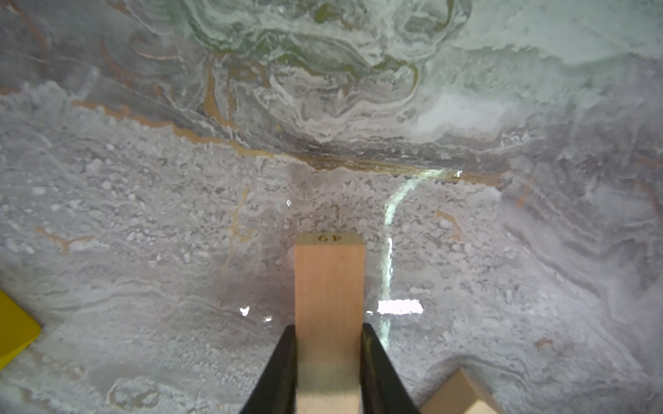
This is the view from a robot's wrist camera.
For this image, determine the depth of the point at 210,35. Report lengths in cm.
Depth: 8.0 cm.
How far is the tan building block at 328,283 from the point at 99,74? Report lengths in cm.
Straight line: 10.4 cm.
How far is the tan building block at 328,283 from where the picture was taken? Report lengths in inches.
It's about 3.2 in away.
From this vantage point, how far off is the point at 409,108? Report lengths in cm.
Estimated at 8.7 cm.
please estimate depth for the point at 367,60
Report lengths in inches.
It's 3.3 in away.
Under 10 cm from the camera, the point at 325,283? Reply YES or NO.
YES
